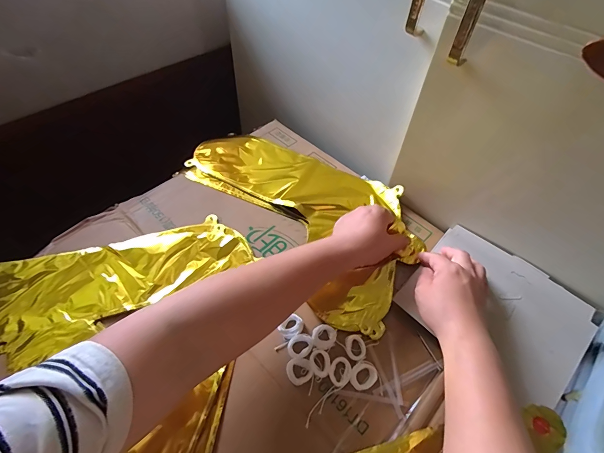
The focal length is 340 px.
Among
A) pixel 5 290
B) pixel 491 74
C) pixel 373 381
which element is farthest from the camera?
pixel 491 74

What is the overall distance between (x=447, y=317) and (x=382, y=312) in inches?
3.72

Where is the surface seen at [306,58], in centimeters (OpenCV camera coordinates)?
(1.1, -41.0, 83.6)

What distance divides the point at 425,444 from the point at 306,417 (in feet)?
0.41

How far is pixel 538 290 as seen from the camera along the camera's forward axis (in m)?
0.45

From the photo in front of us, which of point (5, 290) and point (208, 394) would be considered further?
point (5, 290)

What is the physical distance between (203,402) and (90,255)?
25.0 cm

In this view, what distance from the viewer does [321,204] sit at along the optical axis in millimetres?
522

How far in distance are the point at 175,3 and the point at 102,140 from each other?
1.201 ft

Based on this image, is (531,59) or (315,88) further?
(315,88)

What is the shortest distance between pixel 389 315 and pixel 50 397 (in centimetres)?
34.0

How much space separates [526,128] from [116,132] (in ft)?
2.83

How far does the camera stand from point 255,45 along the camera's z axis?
81.8 centimetres

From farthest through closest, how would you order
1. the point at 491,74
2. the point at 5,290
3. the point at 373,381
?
the point at 491,74
the point at 5,290
the point at 373,381

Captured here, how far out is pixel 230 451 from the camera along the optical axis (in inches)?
13.15

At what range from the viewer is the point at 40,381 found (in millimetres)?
207

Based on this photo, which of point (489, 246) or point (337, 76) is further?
point (337, 76)

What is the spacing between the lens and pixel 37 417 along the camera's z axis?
0.19m

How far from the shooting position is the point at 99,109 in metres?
0.77

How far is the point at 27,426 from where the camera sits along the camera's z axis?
18.7 cm

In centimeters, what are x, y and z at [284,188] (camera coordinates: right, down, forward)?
(-2.7, -6.0, 53.7)

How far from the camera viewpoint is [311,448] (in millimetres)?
339

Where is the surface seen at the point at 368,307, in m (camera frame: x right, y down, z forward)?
(0.083, 0.102, 0.428)
